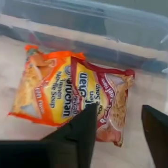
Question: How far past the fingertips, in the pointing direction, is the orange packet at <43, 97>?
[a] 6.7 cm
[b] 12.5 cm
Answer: [b]

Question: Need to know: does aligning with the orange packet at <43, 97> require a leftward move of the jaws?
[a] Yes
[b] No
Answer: [a]

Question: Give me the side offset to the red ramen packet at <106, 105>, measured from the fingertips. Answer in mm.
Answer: 11 mm left

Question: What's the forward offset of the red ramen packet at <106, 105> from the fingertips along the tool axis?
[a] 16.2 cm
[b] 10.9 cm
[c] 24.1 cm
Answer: [b]

